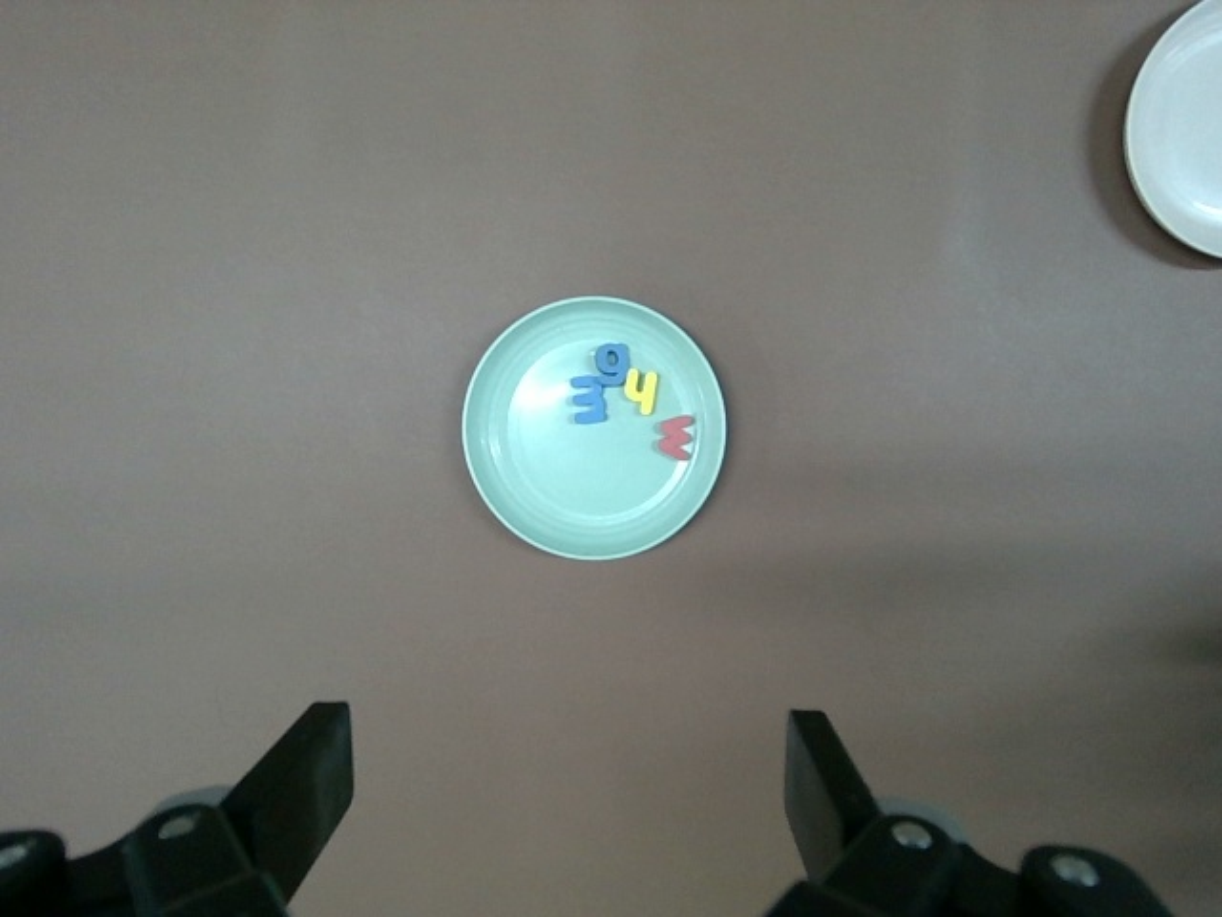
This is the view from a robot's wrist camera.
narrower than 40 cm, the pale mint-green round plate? Yes.
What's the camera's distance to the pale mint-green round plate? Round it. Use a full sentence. The pale mint-green round plate appears at a camera distance of 58 cm.
